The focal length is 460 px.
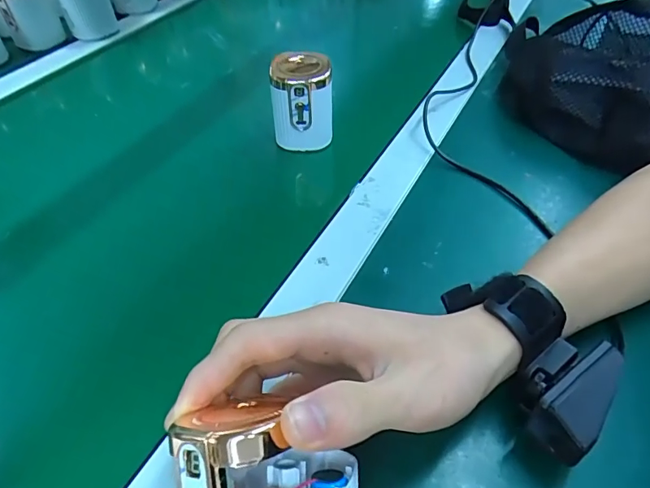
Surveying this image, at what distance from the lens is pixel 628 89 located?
0.406 meters

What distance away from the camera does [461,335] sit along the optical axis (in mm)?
219

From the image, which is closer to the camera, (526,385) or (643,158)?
(526,385)

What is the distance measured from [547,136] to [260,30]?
646 mm

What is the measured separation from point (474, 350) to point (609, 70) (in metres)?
0.337

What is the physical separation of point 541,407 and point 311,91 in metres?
0.293

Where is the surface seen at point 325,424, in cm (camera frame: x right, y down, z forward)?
(0.0, 6.4, 16.4)

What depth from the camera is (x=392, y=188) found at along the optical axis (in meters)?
0.391

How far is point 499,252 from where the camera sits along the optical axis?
1.127ft

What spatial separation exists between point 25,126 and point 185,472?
0.603m

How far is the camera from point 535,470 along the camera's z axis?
0.807 ft

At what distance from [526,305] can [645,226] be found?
0.108 m

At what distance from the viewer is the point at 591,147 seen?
0.404 metres

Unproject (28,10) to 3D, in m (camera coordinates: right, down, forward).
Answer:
(-0.351, -0.277, 0.550)

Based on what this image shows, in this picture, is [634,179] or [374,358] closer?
[374,358]

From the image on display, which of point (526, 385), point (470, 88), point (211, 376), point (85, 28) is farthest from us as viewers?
point (85, 28)

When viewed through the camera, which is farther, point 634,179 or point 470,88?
point 470,88

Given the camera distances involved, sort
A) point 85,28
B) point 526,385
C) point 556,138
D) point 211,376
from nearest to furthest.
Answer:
point 211,376 → point 526,385 → point 556,138 → point 85,28

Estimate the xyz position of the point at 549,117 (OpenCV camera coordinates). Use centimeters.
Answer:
(20.5, -11.5, 41.9)

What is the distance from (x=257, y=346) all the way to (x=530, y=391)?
5.57 inches

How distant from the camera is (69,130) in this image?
2.099 ft

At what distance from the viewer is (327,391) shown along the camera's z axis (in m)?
0.173

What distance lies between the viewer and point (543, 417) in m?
0.223
